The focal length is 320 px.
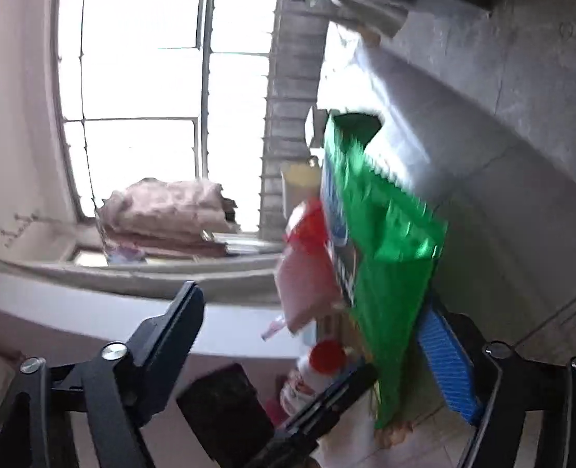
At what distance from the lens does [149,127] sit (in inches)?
85.53

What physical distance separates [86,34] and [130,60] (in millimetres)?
471

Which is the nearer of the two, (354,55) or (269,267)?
(354,55)

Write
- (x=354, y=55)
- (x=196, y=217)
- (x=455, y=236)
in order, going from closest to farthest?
(x=455, y=236), (x=354, y=55), (x=196, y=217)

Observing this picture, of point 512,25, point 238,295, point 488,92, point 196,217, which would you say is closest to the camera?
point 512,25

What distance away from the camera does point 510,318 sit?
0.399 feet

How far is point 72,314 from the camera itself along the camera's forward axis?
48.30 inches

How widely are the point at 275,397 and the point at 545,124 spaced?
1542 millimetres

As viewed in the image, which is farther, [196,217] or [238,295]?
[196,217]

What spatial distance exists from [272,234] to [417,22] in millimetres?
1921

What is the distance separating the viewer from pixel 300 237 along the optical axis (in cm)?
34.2

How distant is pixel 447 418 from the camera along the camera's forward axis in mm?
157

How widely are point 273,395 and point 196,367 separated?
414 millimetres

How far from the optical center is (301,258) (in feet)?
1.113

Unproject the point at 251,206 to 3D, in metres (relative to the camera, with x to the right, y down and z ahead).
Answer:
(-0.281, -0.211, 2.433)

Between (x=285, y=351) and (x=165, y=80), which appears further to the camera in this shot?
(x=165, y=80)

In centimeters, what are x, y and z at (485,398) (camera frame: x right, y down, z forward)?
(5.0, 4.5, 6.4)

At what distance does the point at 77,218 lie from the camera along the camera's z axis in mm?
2609

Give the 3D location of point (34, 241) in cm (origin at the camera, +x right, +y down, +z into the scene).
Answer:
(-226.1, 12.4, 217.0)

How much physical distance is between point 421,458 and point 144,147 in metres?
2.564

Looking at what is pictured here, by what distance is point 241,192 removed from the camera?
2.359 metres

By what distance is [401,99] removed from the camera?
0.259 meters

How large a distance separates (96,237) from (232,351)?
2.094 m
